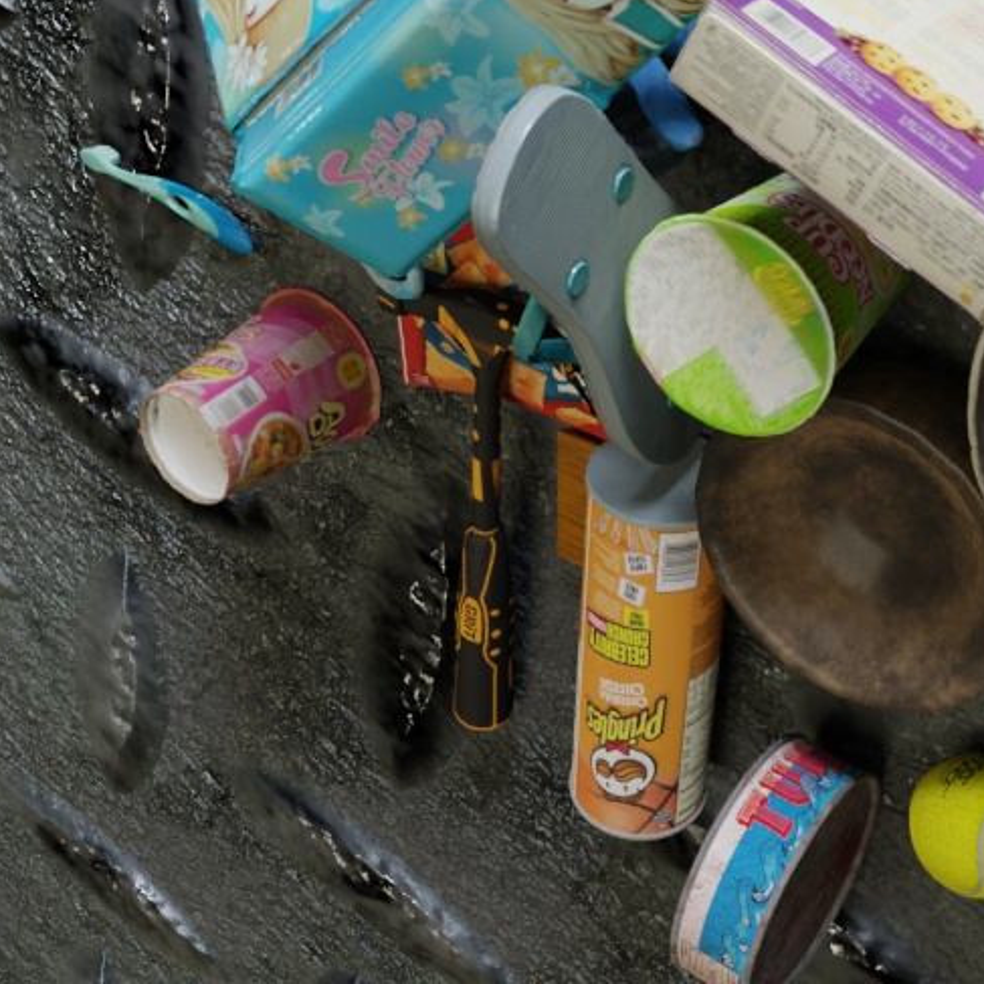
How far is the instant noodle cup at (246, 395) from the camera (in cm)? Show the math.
Edge pixels: (166, 483), (356, 328)
Actual span across the view ≈ 13.8 cm
Span in the image = √((356 − 166)² + (483 − 328)²) = 245 px
Focal length ≈ 1850 px
Depth = focal length × actual span / span in the image = 1850 × 13.8 / 245 = 104.2 cm
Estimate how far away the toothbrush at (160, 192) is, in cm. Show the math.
Edge pixels: (84, 147), (254, 245)
Actual span across the view ≈ 11.5 cm
Span in the image = √((254 − 84)² + (245 − 147)²) = 196 px
Depth = focal length × actual span / span in the image = 1850 × 11.5 / 196 = 108.5 cm
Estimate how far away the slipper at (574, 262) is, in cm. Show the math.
Edge pixels: (497, 130), (699, 440)
Actual span across the view ≈ 15.9 cm
Span in the image = √((699 − 497)² + (440 − 130)²) = 370 px
Depth = focal length × actual span / span in the image = 1850 × 15.9 / 370 = 79.5 cm
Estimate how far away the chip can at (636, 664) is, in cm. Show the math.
Edge pixels: (659, 466), (639, 839)
Actual span across the view ≈ 19.2 cm
Span in the image = √((659 − 639)² + (839 − 466)²) = 374 px
Depth = focal length × actual span / span in the image = 1850 × 19.2 / 374 = 95.0 cm
